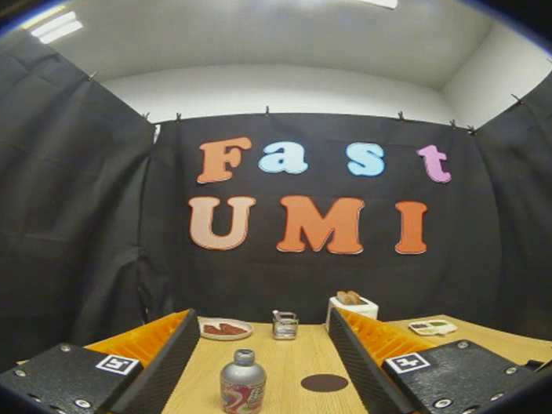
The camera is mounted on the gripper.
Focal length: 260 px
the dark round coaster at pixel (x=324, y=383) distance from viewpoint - 41.2 cm
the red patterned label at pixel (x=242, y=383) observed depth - 28.9 cm
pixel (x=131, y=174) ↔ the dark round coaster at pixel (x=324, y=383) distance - 128.8 cm
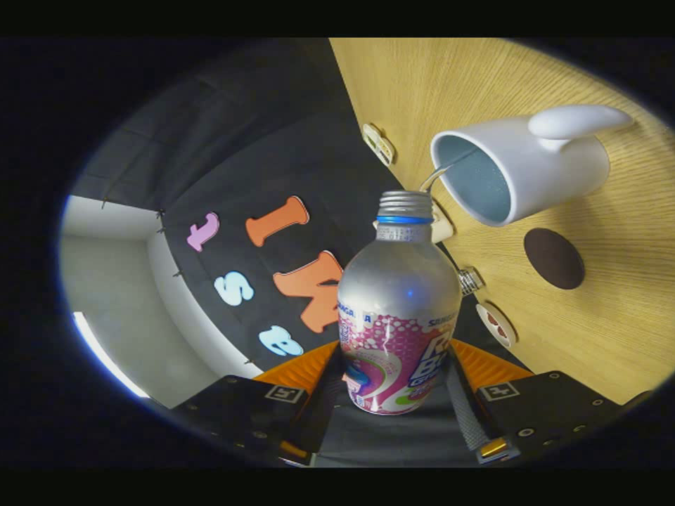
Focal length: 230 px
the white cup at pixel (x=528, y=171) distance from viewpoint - 7.3 cm
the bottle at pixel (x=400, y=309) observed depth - 9.0 cm
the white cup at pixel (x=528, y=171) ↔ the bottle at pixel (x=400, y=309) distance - 9.6 cm
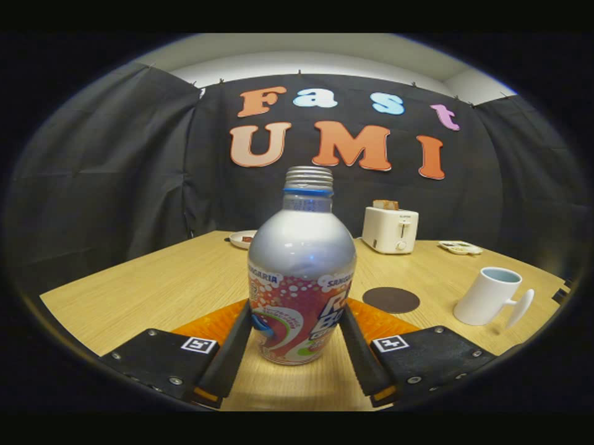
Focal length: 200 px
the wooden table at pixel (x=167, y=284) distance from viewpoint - 28.6 cm
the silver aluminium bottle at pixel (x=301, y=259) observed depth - 9.6 cm
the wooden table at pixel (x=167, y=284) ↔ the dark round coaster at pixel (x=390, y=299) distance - 38.2 cm
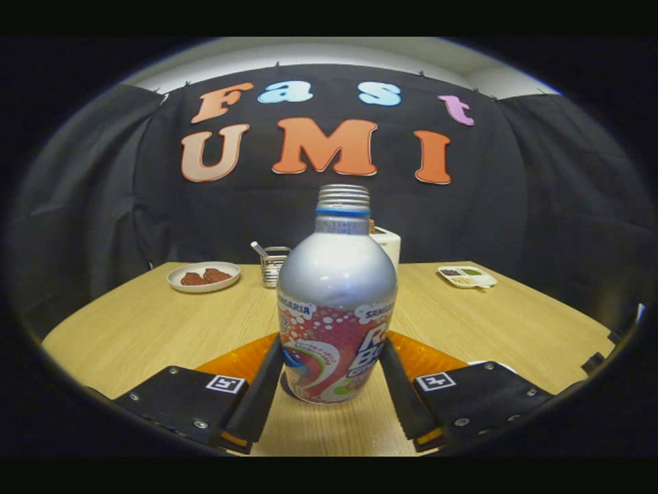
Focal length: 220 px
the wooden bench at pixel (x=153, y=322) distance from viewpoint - 30.4 cm
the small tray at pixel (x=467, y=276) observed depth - 53.1 cm
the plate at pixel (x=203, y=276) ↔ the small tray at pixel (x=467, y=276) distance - 71.0 cm
